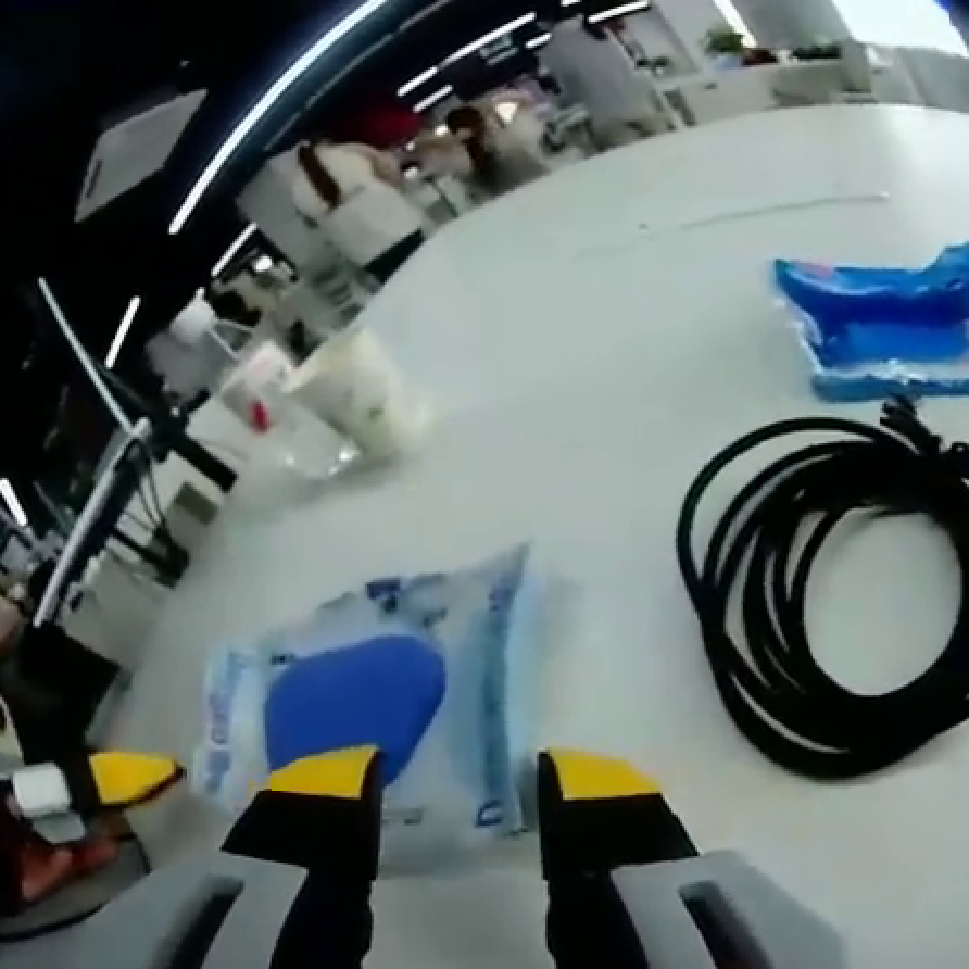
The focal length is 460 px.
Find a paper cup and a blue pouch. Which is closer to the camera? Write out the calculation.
Paper cup: pixel (348, 383), depth ≈ 26.4 cm
Blue pouch: pixel (411, 665), depth ≈ 17.4 cm
Depths: 17.4 < 26.4
Closer: blue pouch
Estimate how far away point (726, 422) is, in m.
0.16
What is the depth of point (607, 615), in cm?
14.9
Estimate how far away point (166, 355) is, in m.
3.80
